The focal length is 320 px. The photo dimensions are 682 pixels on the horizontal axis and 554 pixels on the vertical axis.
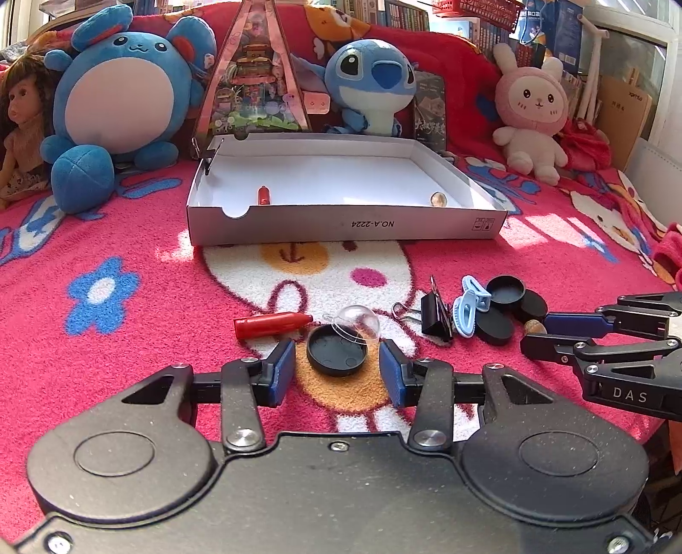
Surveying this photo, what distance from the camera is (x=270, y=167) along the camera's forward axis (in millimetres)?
379

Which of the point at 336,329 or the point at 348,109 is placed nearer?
the point at 336,329

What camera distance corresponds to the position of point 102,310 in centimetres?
17.1

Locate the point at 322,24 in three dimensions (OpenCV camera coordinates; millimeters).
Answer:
(-27, -411, 421)

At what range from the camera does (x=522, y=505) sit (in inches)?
1.37

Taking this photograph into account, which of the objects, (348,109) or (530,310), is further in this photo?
(348,109)

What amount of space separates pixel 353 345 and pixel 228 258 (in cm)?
11.8

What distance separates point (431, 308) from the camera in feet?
0.66

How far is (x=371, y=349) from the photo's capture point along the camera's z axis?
18.3 cm

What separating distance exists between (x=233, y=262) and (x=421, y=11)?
64.6cm

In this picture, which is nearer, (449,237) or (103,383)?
(103,383)

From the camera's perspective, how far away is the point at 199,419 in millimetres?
131

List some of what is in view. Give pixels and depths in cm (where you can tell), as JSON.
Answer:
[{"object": "white box", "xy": [341, 225], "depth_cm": 25.6}, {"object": "black round cap", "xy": [336, 356], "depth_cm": 17.3}, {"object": "red crayon-like stick", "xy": [273, 324], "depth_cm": 17.9}, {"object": "clear dome", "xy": [356, 323]}]

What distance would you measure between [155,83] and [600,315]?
50.6 centimetres

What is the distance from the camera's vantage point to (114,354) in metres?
0.15

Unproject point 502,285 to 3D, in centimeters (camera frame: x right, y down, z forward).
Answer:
(13.5, 1.5, 23.7)

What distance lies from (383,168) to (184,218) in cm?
27.3

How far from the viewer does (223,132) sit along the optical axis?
40.0 cm
